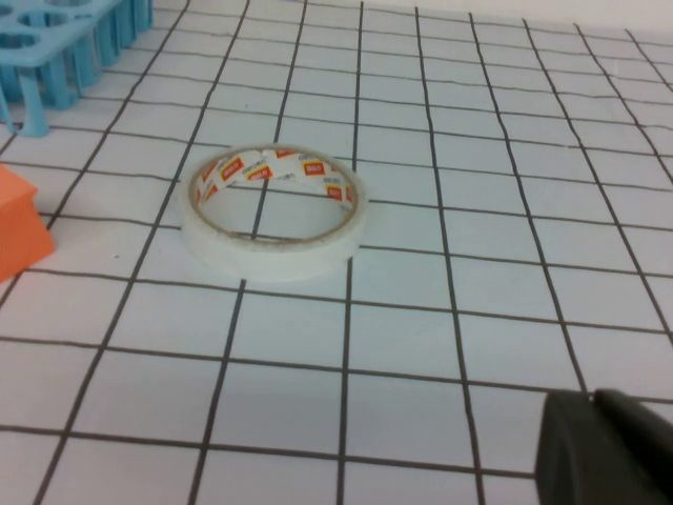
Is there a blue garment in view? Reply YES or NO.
NO.

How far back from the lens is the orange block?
About 0.268m.

